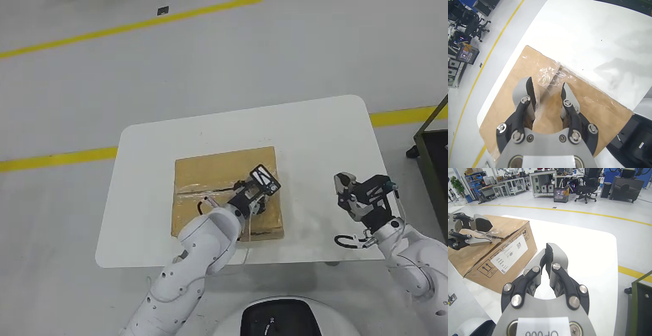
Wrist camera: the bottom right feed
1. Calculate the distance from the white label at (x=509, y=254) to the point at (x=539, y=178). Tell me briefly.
Approximately 3.96 meters.
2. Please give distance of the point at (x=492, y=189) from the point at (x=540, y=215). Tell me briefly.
Straight line: 4.48 meters.
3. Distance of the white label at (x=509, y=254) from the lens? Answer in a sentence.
I'd say 0.24 meters.
